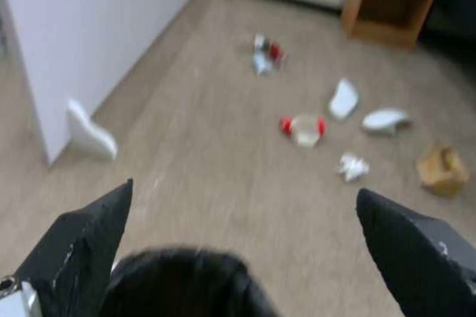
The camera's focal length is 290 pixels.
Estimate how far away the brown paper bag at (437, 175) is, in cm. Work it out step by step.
Actual span ≈ 15.9 cm
Opposite edges: (426, 188), (458, 155)
Span in pixels = √((458 − 426)² + (188 − 155)²) = 46 px
Distance = focal length × actual span / span in pixels = 290 × 15.9 / 46 = 100.2 cm
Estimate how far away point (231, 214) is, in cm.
78.4
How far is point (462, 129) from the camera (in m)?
1.25
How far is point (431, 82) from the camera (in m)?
1.52
